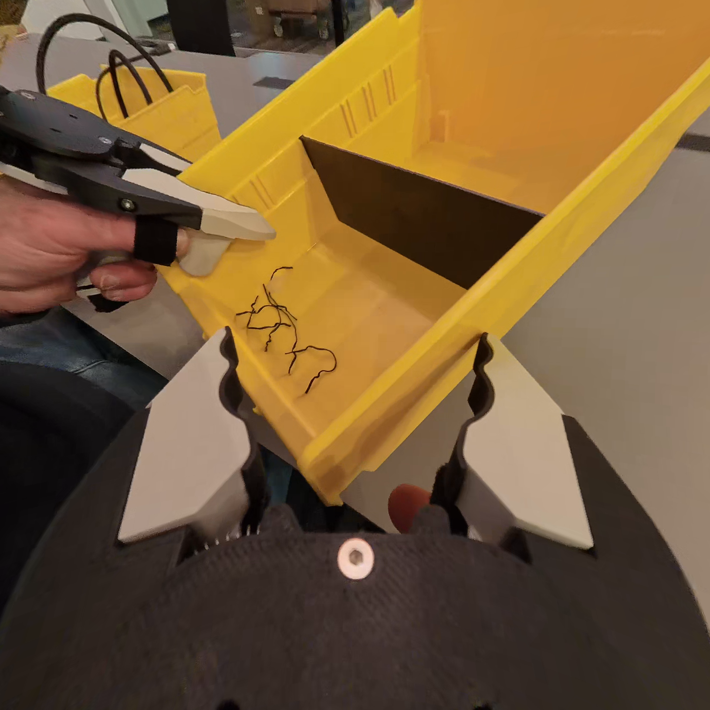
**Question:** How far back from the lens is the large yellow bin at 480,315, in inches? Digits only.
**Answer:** 4.7

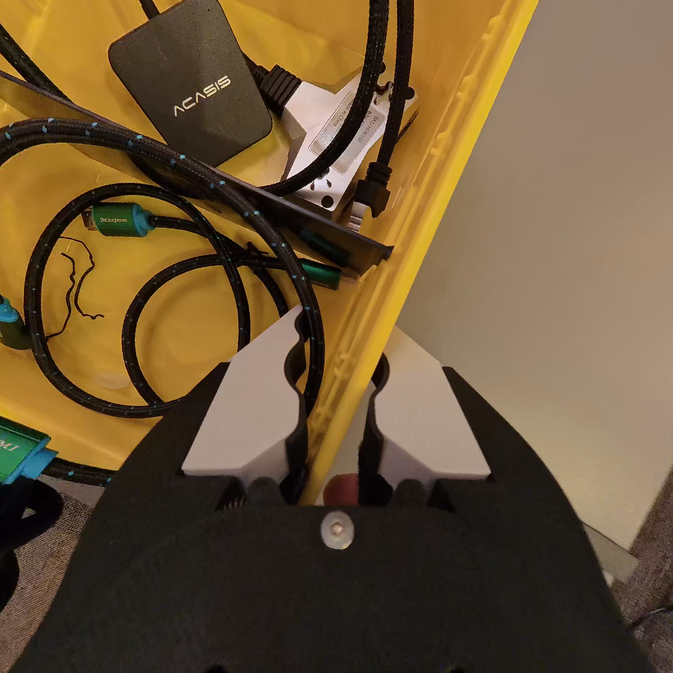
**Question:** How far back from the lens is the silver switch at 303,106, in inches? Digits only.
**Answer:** 6.3

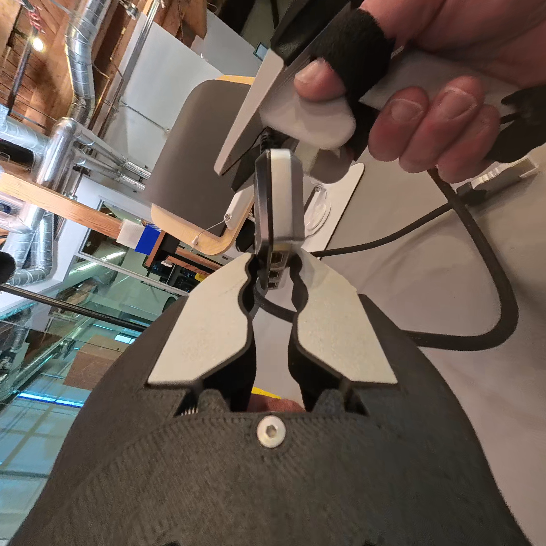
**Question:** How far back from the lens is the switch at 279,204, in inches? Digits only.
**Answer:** 3.6

